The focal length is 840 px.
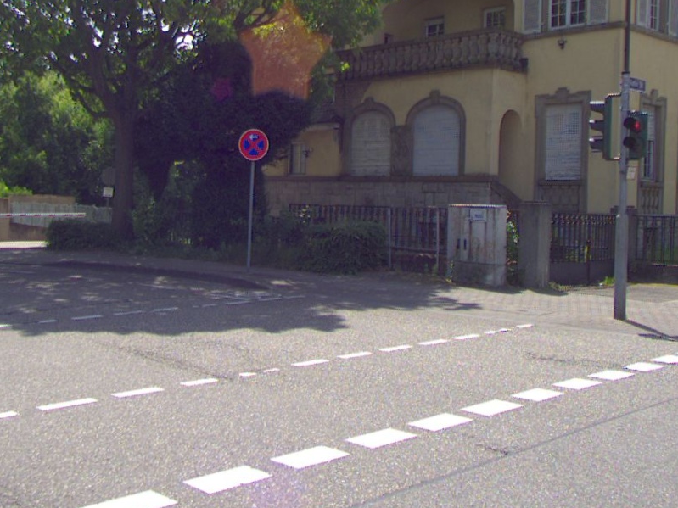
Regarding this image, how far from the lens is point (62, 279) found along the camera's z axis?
16057 millimetres

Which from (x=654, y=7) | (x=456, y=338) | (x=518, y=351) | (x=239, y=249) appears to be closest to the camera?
(x=518, y=351)

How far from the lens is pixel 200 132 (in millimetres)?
18981

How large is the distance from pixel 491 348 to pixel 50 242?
14.9m

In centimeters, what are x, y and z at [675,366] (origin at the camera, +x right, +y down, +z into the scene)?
(326, 105, 893)

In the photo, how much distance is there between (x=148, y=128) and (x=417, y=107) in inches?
310

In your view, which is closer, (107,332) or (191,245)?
(107,332)

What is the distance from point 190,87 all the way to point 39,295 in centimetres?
719

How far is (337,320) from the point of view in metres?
11.7

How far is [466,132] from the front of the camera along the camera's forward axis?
78.3 feet

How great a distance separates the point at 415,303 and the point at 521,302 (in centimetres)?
168

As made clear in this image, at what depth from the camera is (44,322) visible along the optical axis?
10.8 m

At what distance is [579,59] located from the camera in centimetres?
2415

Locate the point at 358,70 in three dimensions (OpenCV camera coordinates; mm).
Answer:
(565, -5516, 26450)

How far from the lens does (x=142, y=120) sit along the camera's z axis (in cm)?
2271

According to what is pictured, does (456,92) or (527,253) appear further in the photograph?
(456,92)

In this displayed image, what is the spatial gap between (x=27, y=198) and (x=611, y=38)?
29236mm

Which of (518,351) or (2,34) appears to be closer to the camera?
(518,351)

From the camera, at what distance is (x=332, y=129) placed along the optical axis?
27236 millimetres

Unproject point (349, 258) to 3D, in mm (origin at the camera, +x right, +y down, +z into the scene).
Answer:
(171, 82, 17412)

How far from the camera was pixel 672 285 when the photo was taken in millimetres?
17058

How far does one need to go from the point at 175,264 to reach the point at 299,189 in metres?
10.4

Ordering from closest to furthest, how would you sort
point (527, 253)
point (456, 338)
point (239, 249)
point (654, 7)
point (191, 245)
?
point (456, 338) < point (527, 253) < point (239, 249) < point (191, 245) < point (654, 7)
